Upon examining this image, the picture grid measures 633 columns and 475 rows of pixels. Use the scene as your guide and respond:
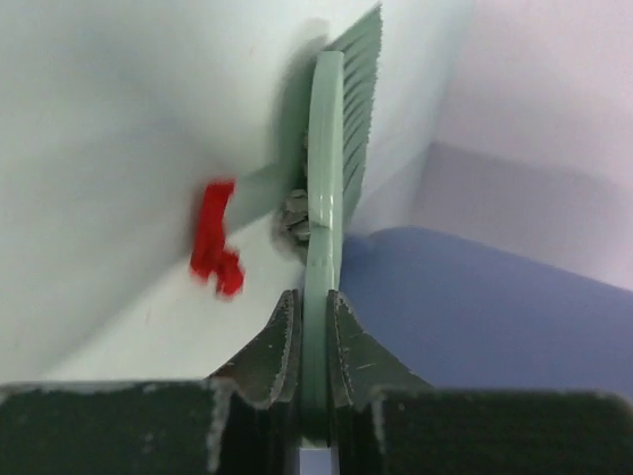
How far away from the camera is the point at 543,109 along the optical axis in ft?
1.245

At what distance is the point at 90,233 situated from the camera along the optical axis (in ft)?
0.377

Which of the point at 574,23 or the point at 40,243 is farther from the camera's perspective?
the point at 574,23

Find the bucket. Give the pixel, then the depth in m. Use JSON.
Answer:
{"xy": [517, 325], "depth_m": 0.213}

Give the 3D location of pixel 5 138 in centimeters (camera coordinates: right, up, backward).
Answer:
(-6.2, 2.0, -8.8)

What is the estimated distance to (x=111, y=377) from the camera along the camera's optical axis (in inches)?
5.66

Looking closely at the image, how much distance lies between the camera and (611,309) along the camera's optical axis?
0.727 feet

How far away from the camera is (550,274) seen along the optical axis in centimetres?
25.0

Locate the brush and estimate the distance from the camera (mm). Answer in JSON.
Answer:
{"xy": [326, 155], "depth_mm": 163}

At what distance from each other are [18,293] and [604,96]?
0.413m

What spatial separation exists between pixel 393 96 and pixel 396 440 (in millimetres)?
272

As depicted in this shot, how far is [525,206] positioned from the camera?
0.421 metres

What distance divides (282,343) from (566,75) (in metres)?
0.374

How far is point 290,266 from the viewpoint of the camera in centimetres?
23.9

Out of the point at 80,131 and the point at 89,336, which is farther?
the point at 89,336

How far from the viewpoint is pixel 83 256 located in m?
0.115

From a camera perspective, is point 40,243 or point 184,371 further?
point 184,371

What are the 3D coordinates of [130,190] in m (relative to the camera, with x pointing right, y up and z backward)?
(-0.051, 0.013, -0.121)

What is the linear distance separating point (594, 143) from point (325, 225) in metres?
0.327

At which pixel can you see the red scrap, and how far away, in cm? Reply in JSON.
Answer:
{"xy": [216, 250], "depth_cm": 15.8}

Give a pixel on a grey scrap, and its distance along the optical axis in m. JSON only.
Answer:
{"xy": [292, 215], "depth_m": 0.208}
